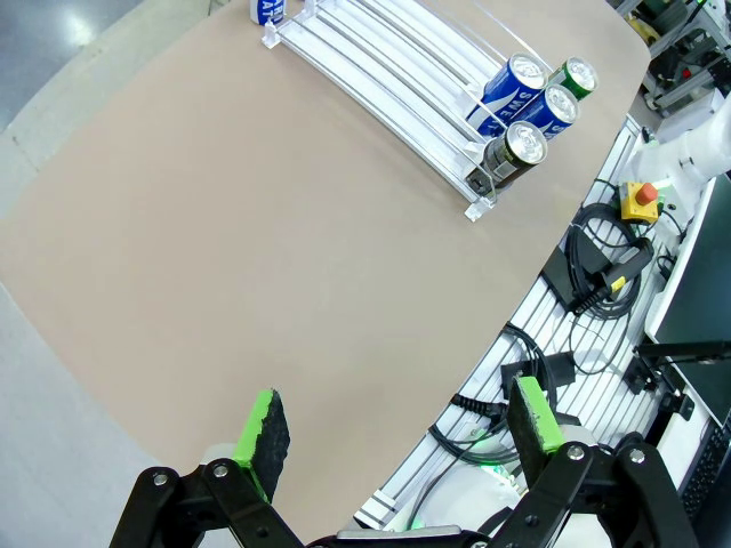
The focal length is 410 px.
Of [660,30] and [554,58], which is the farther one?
[660,30]

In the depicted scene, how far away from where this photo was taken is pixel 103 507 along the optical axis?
3.518 ft

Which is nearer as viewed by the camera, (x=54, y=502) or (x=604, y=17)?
(x=604, y=17)

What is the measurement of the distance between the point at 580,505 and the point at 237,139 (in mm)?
494

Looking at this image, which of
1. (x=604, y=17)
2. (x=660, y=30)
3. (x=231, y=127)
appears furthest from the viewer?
(x=660, y=30)

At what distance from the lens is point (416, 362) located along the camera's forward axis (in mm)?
484

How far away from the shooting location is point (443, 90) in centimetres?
53.1

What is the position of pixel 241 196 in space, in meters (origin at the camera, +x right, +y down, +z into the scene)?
(-0.145, -0.096, 0.464)

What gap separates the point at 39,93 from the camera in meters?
1.195

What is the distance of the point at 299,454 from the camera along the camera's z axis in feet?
1.452

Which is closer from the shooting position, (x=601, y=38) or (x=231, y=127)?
(x=231, y=127)

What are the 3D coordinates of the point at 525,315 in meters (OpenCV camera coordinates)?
(0.280, 0.064, 0.685)

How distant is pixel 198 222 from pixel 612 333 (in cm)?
76.1

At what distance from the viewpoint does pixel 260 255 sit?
1.514 feet

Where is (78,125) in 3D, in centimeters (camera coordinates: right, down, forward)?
(-108.5, -58.2, 122.2)

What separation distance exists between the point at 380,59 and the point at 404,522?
2.293ft

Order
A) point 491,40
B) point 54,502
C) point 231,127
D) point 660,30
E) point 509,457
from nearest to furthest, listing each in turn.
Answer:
1. point 231,127
2. point 491,40
3. point 509,457
4. point 54,502
5. point 660,30

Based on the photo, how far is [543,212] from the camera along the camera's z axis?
54.8 cm

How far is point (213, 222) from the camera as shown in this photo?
0.455 m

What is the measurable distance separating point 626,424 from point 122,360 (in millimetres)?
902

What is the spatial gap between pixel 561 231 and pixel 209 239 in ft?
1.550

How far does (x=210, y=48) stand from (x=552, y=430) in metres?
0.579

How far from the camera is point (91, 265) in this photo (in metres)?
0.418
